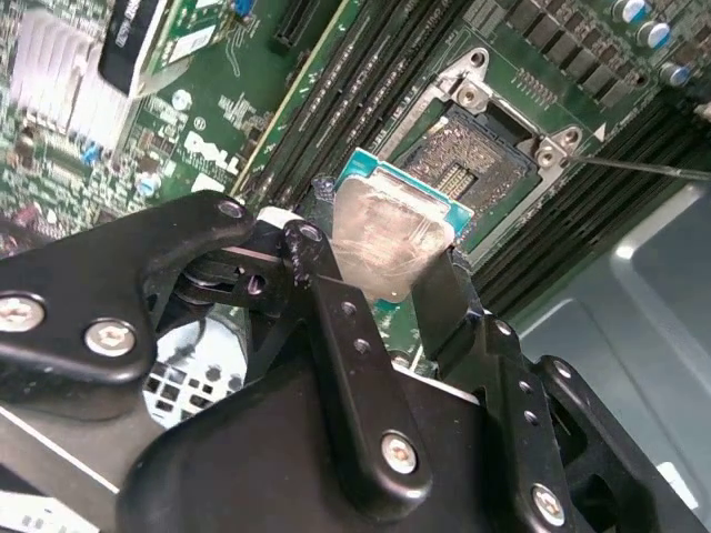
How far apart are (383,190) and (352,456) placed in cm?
9.1

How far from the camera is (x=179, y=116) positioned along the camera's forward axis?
0.628 ft

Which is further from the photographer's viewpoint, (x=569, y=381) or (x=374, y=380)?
(x=569, y=381)

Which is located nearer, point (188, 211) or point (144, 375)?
point (144, 375)

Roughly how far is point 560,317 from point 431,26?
0.524ft

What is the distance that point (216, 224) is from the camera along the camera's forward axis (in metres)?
0.10

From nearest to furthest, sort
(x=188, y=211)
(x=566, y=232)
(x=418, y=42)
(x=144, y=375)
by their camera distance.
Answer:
(x=144, y=375)
(x=188, y=211)
(x=418, y=42)
(x=566, y=232)

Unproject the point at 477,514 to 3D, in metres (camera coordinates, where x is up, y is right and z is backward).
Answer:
(-0.039, 0.019, -0.068)

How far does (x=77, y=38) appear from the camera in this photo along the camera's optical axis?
0.17 meters

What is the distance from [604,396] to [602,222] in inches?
3.30

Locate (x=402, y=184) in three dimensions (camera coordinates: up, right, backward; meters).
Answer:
(0.025, 0.015, -0.138)

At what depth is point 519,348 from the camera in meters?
0.11

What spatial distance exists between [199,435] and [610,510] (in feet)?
0.27

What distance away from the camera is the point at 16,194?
21.5 cm

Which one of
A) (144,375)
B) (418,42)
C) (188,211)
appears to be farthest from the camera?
(418,42)

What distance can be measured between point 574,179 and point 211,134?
167 mm

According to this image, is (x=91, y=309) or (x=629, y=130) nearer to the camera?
(x=91, y=309)

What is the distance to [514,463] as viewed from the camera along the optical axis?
7.2cm

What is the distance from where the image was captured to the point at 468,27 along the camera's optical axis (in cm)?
16.9

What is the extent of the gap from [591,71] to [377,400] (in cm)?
17.0

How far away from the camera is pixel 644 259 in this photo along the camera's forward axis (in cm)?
21.2

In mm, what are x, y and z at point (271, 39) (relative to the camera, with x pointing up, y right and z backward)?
(89, -32, -174)

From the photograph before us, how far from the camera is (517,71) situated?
0.584 ft
